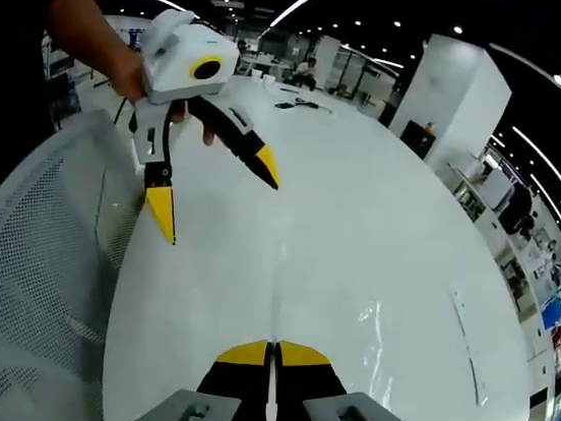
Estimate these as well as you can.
| depth gap the point at (x=442, y=188) vs the point at (x=209, y=366) | 68 cm |
| deeper object, the point at (x=348, y=209) vs the point at (x=154, y=73) | The point at (x=348, y=209) |
| estimated depth of the point at (x=350, y=92) | 485 cm |
| the point at (x=221, y=328) distance to camera | 19 cm |
